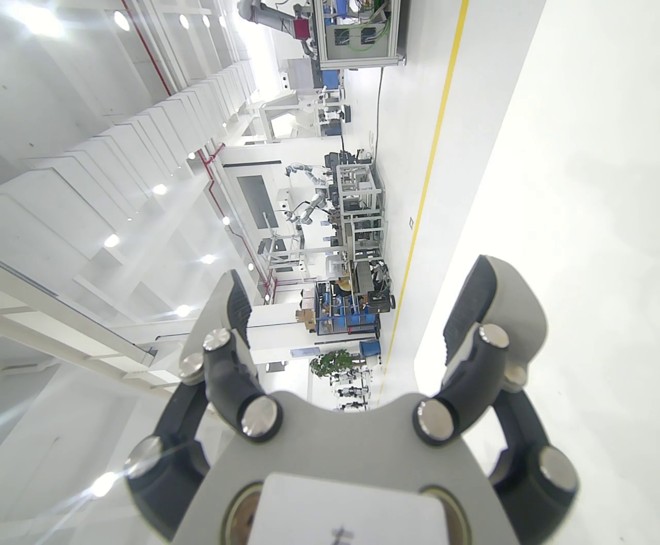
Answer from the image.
- How far is the point at (209, 193) from where the picture was taken?
- Somewhere near 5.94 meters.
- depth from camera for the point at (311, 91)
- The camera is 5.71 meters from the point at (311, 91).
- Distance of the point at (434, 273) relative to the point at (344, 268)?
- Approximately 2.71 meters.
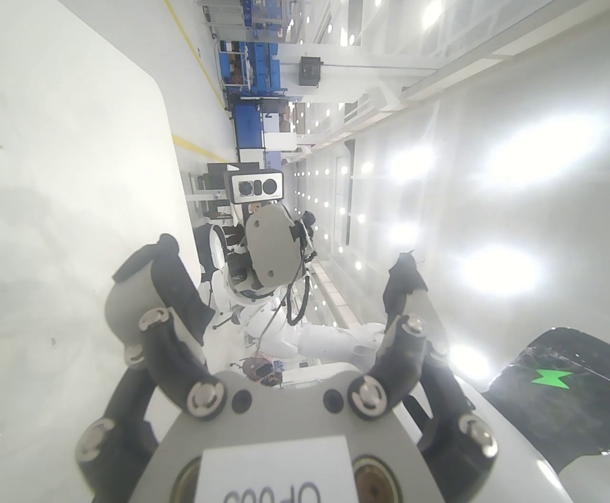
- How far is the point at (478, 130) from where the picture was taken?
- Somewhere near 3.75 meters.
- depth from camera for the point at (51, 377)
- The camera is 0.23 meters from the point at (51, 377).
- Distance of the point at (478, 130) relative to the point at (363, 61)?
- Approximately 2.84 meters.
